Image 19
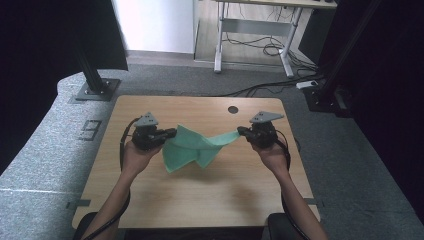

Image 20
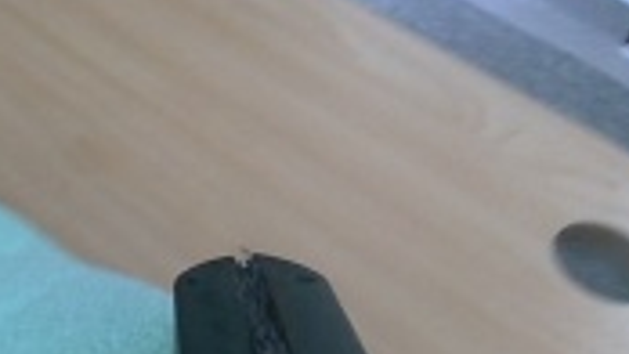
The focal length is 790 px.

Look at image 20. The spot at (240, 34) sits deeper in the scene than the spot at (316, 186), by 3.2 in.
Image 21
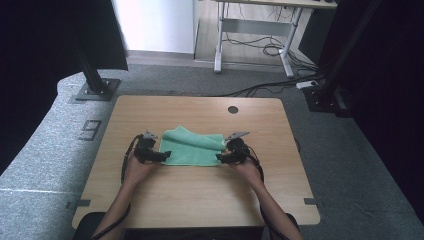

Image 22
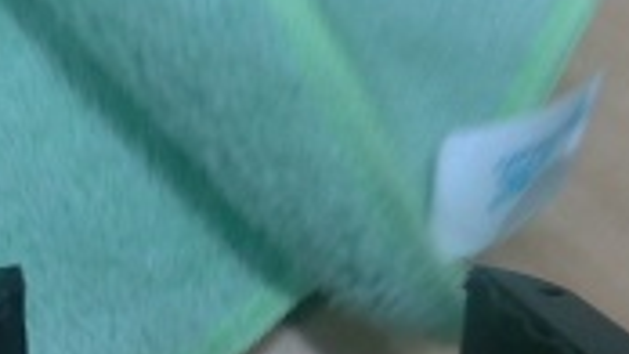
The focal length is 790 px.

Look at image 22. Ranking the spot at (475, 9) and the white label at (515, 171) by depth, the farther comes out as the spot at (475, 9).
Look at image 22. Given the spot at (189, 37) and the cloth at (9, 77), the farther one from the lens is the cloth at (9, 77).
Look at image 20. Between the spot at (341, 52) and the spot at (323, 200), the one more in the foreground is the spot at (323, 200).
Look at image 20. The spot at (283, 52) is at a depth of 18.7 in.
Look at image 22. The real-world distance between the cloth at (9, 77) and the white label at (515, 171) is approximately 3.7 in.
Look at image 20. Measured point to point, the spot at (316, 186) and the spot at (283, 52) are 4.3 in apart.
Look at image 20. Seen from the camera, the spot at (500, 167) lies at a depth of 17.2 in.
